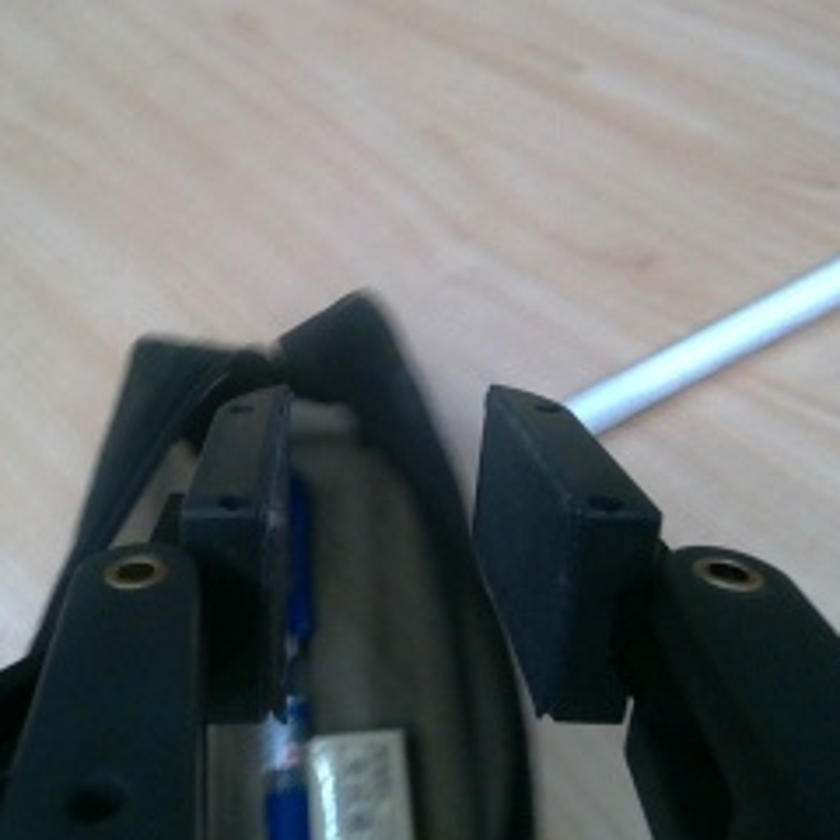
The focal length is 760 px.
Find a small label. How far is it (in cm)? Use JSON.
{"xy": [362, 778], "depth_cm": 17.9}
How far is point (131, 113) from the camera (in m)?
0.32
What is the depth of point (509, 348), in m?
0.24
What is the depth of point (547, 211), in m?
0.26
